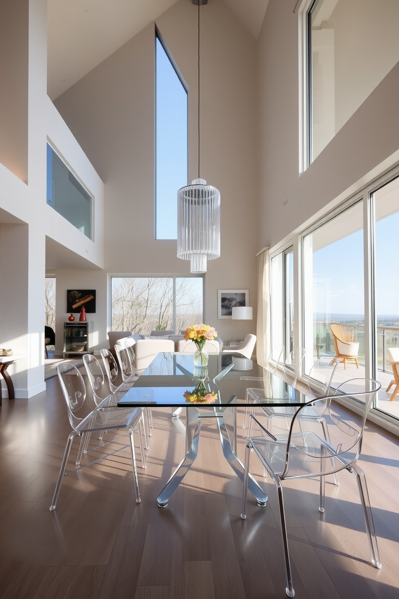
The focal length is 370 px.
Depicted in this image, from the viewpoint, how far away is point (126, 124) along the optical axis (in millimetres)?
9533

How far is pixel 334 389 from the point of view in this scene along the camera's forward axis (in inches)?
152

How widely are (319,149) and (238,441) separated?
12.9ft

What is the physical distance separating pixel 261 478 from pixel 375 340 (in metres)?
2.05

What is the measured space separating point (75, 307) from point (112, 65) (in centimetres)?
624

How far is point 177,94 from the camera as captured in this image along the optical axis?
9.58 m

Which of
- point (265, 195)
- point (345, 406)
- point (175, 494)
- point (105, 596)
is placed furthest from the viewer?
point (265, 195)

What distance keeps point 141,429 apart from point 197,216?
3005 millimetres

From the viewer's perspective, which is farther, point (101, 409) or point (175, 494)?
point (101, 409)

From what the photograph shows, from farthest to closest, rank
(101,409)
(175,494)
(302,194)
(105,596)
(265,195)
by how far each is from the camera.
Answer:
(265,195) > (302,194) > (101,409) > (175,494) > (105,596)

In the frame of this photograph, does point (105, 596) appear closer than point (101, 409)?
Yes

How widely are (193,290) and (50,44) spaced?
6.02 meters

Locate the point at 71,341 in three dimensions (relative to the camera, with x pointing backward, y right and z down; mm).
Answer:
(-9222, -3161, 1051)

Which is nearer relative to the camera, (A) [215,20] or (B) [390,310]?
(B) [390,310]

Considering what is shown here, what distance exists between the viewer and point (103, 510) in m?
2.04

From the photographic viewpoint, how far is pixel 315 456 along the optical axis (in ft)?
5.59

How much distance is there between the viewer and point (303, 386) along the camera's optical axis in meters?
5.41

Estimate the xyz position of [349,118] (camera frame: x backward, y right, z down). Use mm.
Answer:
(-3900, 1575, -1901)

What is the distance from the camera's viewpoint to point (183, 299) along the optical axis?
9.75 meters

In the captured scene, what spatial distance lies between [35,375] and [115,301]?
16.0ft

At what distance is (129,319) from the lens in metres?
9.78

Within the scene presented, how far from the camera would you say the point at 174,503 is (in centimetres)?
211

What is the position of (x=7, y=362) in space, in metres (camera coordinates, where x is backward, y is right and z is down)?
(-4.43, -2.28, 0.75)
